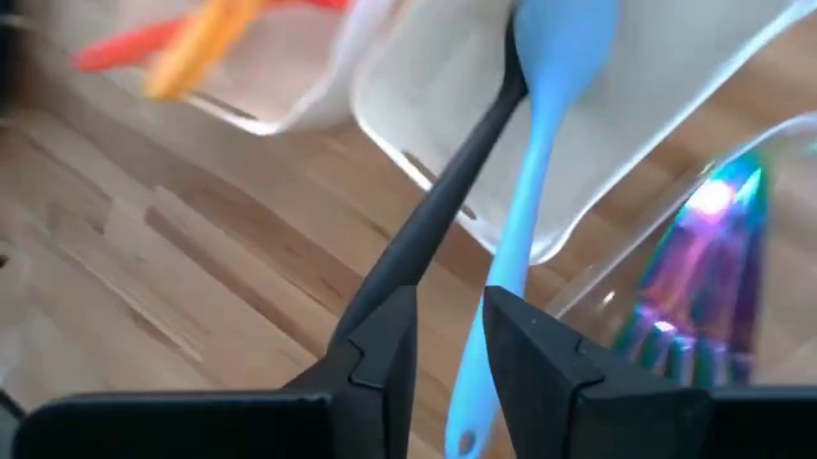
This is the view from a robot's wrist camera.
(1) How much left-right adjustment before the fingers are lined up with the utensil @ (566, 27)? Reply in plain English.
Solution: Lining my fingers up with the utensil @ (566, 27) takes a sideways move of 2.6 inches right.
(2) Along the direction of approach, how far does the utensil @ (566, 27) lie ahead of the tips? Reply in plain English.
Solution: The axial distance from the jaws to the utensil @ (566, 27) is 5.4 inches.
(3) wrist view, fingers at the utensil @ (566, 27), up or down? Reply in plain English.
Solution: In my own camera frame, to point at the utensil @ (566, 27) I have to go up.
